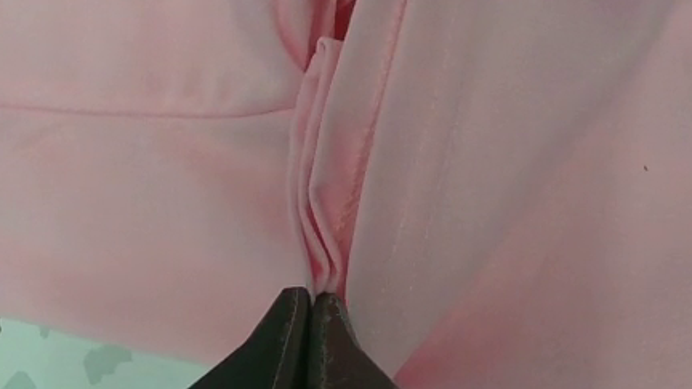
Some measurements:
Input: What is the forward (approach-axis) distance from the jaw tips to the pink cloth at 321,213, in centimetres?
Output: 3.0 cm
